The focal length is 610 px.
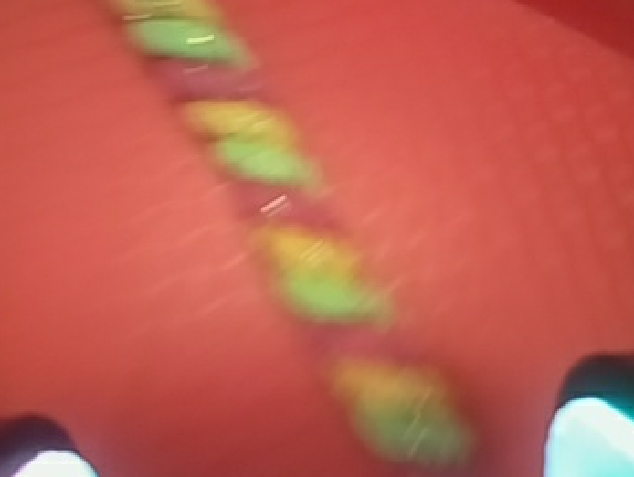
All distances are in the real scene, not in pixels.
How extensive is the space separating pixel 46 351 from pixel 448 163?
9.9 centimetres

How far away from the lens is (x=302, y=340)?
0.13 m

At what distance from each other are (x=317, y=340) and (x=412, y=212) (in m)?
0.04

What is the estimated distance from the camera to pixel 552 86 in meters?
0.14

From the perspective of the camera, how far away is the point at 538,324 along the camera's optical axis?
0.443 feet

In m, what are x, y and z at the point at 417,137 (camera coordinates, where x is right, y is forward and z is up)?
(0.023, 0.140, 0.023)

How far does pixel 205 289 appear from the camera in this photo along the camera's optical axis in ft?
0.43

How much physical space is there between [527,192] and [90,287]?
0.332 ft

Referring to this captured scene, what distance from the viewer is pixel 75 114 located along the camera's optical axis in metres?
0.14

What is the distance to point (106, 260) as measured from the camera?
0.13 m

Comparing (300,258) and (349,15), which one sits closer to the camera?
(300,258)

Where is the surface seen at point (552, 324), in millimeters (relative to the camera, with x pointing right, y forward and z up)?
(53, 135, -19)

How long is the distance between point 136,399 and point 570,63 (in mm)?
128

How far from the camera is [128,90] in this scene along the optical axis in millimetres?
139

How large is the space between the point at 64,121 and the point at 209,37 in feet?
0.13

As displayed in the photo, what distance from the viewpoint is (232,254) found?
0.440 ft

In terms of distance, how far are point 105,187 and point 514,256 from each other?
3.70 inches

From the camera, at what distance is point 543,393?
0.13 meters

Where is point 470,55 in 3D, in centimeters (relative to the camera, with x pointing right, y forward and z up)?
(3.7, 14.4, 4.4)

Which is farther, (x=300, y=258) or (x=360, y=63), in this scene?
(x=360, y=63)
